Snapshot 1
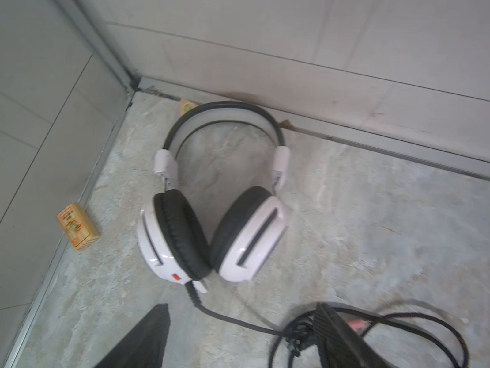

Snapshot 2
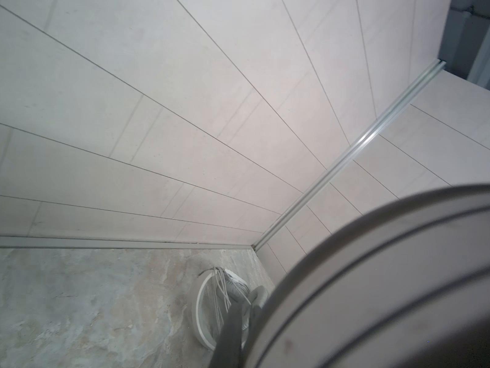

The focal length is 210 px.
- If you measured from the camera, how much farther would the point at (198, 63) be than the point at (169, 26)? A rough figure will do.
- 50 mm
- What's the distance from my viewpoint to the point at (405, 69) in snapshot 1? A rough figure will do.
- 229 mm
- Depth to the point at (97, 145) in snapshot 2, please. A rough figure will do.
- 360 mm
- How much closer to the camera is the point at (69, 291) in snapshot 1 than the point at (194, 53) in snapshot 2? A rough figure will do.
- 80 mm
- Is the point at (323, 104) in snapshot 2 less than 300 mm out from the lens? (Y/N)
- N
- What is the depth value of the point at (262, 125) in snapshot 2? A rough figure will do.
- 531 mm
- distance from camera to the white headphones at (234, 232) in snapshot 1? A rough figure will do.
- 181 mm
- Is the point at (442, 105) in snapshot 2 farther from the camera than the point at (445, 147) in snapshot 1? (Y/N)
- Y
